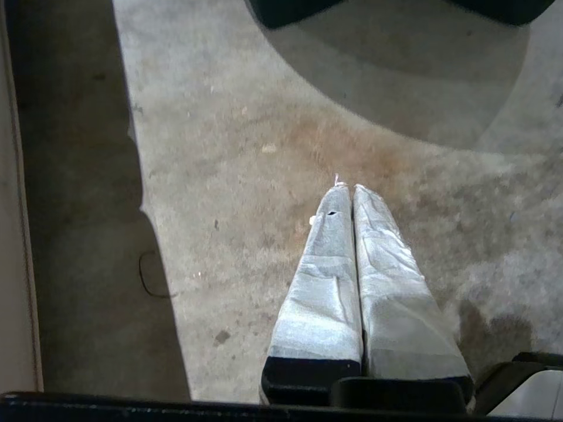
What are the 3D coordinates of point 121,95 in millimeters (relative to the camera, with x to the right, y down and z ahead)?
(-315, -230, 785)

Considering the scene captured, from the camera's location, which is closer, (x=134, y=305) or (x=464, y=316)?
(x=464, y=316)

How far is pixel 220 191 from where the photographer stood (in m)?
0.706

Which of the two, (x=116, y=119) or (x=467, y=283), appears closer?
(x=467, y=283)

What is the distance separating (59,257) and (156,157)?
240 mm

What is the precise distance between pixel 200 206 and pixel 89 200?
0.205 meters

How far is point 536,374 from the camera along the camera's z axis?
35.6 centimetres

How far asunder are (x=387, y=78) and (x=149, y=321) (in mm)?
628

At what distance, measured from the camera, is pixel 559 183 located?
2.148 ft

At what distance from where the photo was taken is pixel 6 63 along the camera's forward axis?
0.647 metres

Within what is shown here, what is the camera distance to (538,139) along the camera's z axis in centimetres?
68.1

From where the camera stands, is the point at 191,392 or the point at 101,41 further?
the point at 101,41

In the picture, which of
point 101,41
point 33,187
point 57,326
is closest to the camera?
point 57,326

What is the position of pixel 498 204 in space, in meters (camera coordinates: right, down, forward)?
(0.393, -0.012, 0.654)

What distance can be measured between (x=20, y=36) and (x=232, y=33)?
0.448m

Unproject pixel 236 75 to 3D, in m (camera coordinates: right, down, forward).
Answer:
(-0.089, -0.272, 0.773)

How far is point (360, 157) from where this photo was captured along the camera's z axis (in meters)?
0.700

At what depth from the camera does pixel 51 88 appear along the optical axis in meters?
0.804

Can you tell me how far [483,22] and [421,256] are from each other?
1.708 ft

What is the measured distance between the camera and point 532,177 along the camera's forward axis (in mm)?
662

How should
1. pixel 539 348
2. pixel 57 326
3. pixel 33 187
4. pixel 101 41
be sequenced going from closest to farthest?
pixel 539 348 → pixel 57 326 → pixel 33 187 → pixel 101 41

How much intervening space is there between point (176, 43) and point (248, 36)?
5.95 inches

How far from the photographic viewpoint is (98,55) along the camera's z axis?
0.818 metres
